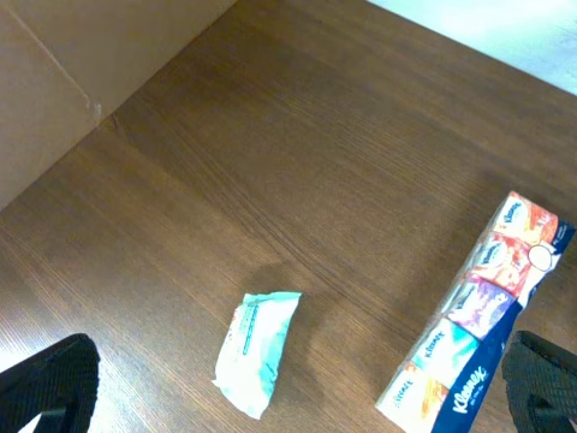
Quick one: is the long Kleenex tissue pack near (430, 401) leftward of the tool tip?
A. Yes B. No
B

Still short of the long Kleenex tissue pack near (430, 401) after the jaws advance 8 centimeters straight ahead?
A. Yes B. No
A

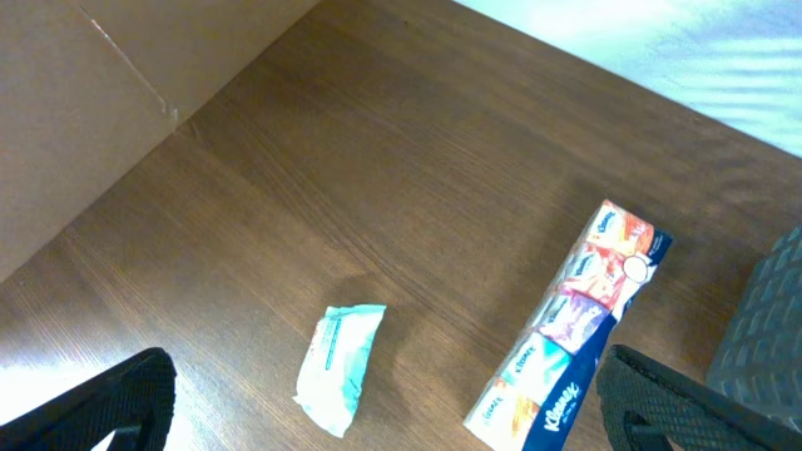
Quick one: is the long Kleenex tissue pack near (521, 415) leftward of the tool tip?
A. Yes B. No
B

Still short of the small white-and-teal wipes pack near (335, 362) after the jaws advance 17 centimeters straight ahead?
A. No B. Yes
B

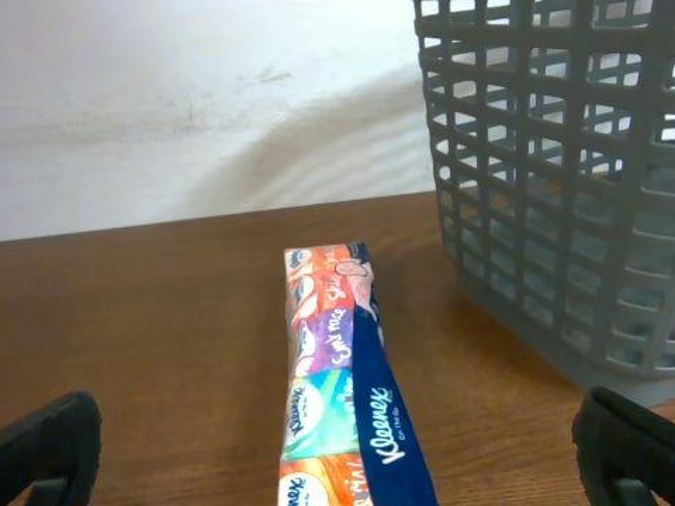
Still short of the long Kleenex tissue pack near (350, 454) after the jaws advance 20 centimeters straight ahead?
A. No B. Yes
A

